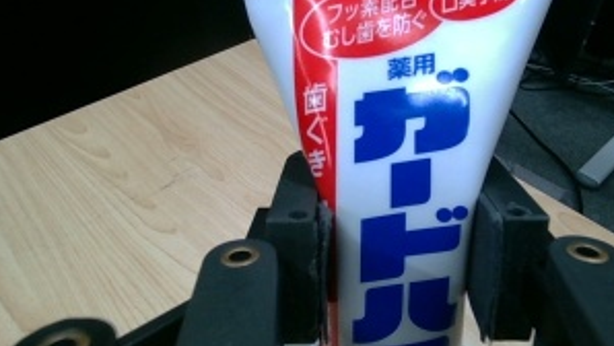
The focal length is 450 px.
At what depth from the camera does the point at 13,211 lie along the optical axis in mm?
374

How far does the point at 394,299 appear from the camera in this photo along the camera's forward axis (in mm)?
84

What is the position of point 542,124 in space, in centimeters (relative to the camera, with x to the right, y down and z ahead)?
(74.7, -15.3, 134.4)

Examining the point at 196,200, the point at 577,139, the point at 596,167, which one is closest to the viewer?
the point at 196,200

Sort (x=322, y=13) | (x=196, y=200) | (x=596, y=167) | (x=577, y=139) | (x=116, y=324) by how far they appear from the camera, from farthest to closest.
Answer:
(x=577, y=139) > (x=596, y=167) > (x=196, y=200) > (x=116, y=324) > (x=322, y=13)

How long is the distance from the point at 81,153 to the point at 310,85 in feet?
1.31

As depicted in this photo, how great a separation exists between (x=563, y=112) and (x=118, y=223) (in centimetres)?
143.7

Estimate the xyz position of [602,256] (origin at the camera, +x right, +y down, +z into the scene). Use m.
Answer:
(0.045, 0.013, 0.064)

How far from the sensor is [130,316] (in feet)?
1.00

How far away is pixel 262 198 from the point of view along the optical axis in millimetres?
371

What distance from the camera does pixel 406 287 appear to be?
8.3cm

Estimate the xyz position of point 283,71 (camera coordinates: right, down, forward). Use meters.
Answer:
(-0.004, -0.017, 0.075)

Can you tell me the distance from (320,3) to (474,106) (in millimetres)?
30

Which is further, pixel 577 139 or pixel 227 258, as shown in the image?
pixel 577 139

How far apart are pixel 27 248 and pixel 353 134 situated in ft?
1.15

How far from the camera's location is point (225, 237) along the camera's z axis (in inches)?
13.61

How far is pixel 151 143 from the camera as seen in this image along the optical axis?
425 millimetres

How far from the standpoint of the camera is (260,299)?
0.199 feet

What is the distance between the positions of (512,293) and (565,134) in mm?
1460

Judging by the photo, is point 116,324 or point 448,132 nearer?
point 448,132

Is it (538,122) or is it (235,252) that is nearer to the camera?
(235,252)

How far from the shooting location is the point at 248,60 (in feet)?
1.71

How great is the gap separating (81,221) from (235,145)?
0.14 metres
